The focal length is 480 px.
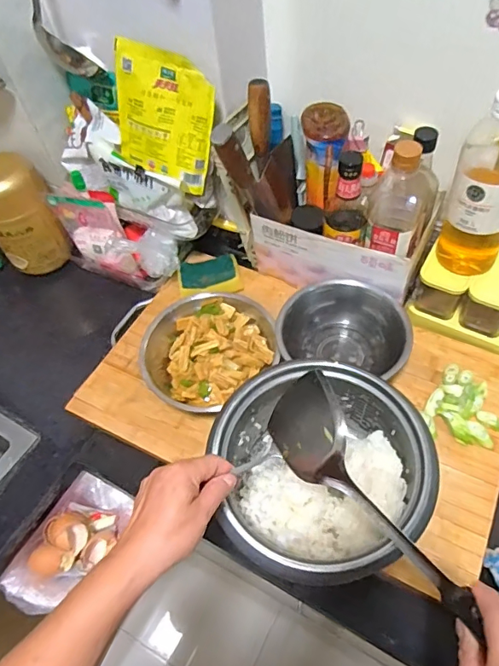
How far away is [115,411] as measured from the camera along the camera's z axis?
2.145 ft

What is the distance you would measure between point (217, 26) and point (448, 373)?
538 mm

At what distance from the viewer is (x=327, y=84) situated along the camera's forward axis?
73.3 centimetres

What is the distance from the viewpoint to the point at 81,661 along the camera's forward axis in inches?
13.11

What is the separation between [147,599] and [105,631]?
92.0 cm

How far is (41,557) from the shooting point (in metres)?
0.63

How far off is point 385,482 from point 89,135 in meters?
0.62

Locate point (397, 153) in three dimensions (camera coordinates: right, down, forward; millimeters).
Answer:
(175, -211, 556)

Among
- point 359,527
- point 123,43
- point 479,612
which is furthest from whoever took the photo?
point 123,43

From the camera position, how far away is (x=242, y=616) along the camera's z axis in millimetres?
1149

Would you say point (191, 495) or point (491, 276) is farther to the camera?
point (491, 276)

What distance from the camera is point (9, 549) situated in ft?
1.96

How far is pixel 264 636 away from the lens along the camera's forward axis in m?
1.13

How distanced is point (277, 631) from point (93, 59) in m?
1.22

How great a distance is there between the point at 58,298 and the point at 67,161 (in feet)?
0.75

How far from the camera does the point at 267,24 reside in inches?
26.54

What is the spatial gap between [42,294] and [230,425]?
496 mm

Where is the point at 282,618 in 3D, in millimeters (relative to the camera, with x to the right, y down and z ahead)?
(81, 688, 1144)

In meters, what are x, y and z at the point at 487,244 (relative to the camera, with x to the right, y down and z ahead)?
(0.311, -0.116, 0.614)

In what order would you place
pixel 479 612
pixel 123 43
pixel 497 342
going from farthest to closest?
1. pixel 497 342
2. pixel 123 43
3. pixel 479 612

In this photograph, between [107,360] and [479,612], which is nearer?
[479,612]

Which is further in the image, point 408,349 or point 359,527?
point 408,349

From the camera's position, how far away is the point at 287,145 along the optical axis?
728mm
